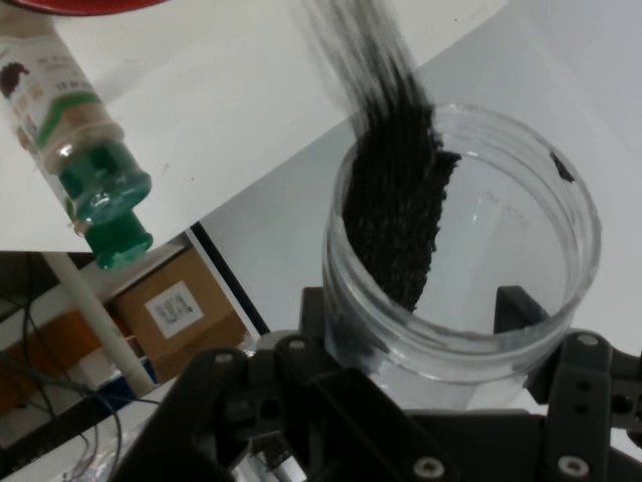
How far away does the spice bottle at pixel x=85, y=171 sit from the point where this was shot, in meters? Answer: 0.264 m.
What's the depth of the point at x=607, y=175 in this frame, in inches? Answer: 41.6 in.
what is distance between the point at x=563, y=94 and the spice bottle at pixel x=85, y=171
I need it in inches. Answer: 38.5 in.
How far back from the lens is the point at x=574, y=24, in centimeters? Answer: 102.6 cm.
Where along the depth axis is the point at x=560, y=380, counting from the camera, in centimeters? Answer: 12.0 cm.
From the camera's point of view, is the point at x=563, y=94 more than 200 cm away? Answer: No.
